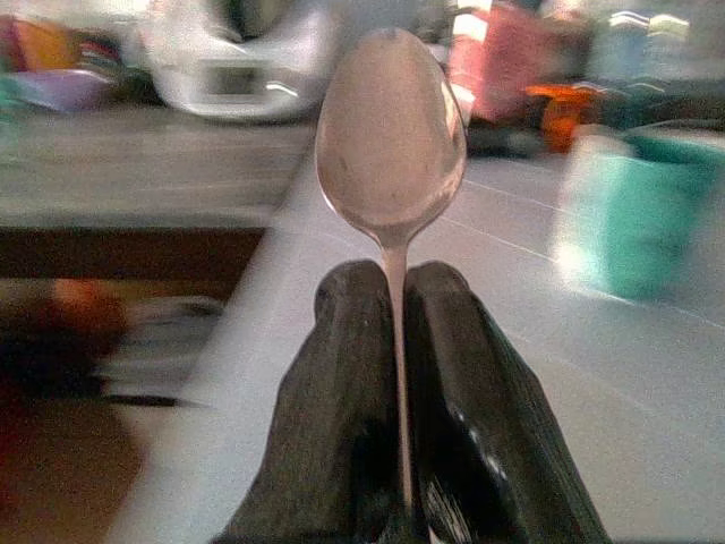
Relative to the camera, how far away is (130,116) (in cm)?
81.5

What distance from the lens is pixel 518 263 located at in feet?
1.022

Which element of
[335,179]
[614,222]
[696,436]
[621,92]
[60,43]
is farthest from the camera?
[60,43]

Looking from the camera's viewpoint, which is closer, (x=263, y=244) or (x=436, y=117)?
(x=436, y=117)

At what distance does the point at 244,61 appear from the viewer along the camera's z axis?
0.759 meters

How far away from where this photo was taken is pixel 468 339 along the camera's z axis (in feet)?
0.225

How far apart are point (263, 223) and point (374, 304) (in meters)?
0.349

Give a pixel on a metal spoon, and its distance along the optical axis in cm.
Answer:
(390, 132), 12.4 cm

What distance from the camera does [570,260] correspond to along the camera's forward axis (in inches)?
9.83

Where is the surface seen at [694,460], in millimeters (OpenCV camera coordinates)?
(128, 74, 173)

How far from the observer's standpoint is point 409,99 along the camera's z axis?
126 mm

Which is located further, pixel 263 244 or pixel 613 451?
pixel 263 244

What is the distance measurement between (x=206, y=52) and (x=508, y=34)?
490 millimetres

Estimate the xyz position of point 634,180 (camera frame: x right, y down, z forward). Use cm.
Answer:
(12.8, -4.0, 21.1)

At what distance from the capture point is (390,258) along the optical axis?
0.384 feet

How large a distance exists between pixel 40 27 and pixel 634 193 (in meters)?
1.111

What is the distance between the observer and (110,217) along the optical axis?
420 millimetres

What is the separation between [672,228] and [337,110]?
183mm
